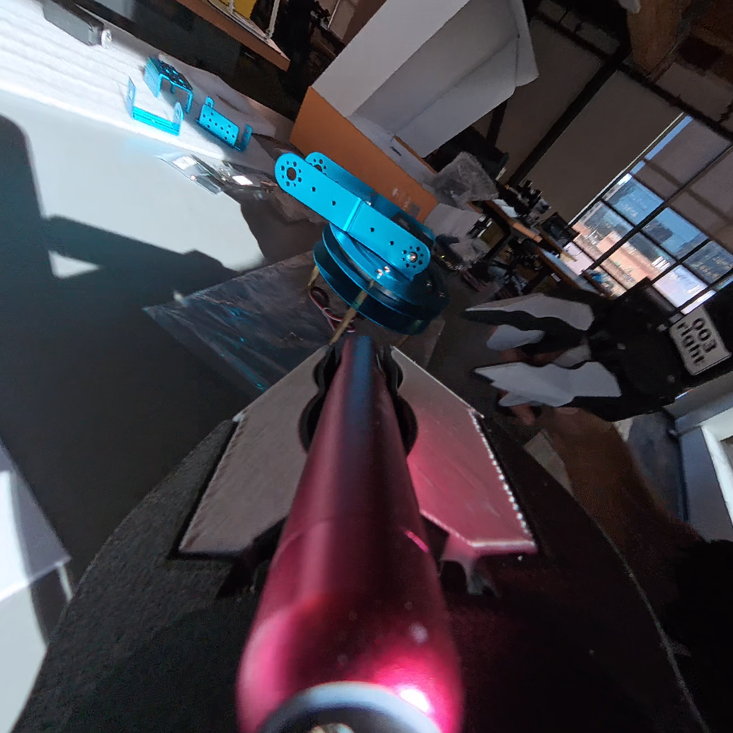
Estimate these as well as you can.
Operator: Which would the camera see as farther away: the spot at <231, 15> or the spot at <392, 494>?
Robot: the spot at <231, 15>
Operator: How far away does the spot at <484, 467> sit from the point where this was shot?
Robot: 7.8 centimeters
Operator: What's the range from the camera to the spot at <659, 472>?
Robot: 317.1 centimeters
